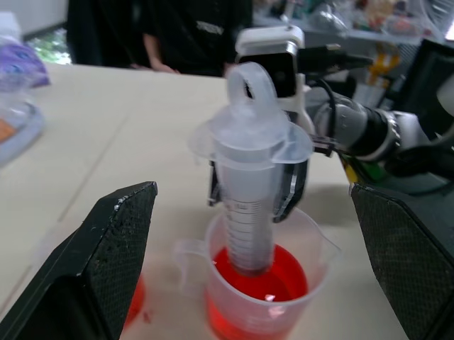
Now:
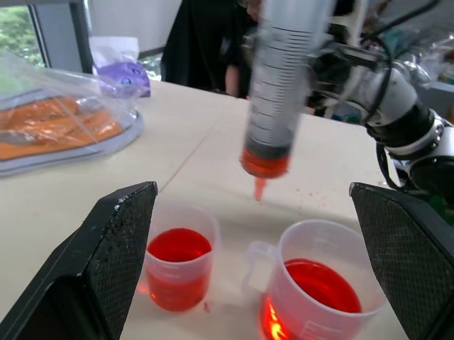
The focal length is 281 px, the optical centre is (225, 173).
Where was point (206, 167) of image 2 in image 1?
[128, 156]
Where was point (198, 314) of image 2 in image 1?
[138, 329]
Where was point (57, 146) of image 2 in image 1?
out of view
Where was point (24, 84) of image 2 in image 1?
out of view
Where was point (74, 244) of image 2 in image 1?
on the gripper
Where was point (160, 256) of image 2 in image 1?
hidden
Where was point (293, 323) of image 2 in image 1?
[236, 320]
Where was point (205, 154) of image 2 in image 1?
[125, 142]
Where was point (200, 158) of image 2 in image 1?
[119, 147]
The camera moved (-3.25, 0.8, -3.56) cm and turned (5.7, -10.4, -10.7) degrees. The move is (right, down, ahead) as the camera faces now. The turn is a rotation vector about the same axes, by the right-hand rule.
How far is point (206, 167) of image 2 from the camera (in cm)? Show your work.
In image 1: (128, 156)
Lens distortion: small
With the camera's turn undone = (128, 156) rotated by (-5.7, 10.4, 10.7) degrees = (184, 172)
Shift in x = 184 - 206 = -22 px
Pixels from centre = 184 - 225 = -41 px
Depth = (focal length · move right - pixels from centre · move ahead) / shift = (281 · (-3.25) - (-41) · (-3.56)) / (-22) = (-913.25 - 145.96) / (-22) = -1059.21 / (-22) = 48.1 cm
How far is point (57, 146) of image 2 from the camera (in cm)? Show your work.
In image 1: out of view, so can't triangulate
Depth by eye ≈ 42.6 cm
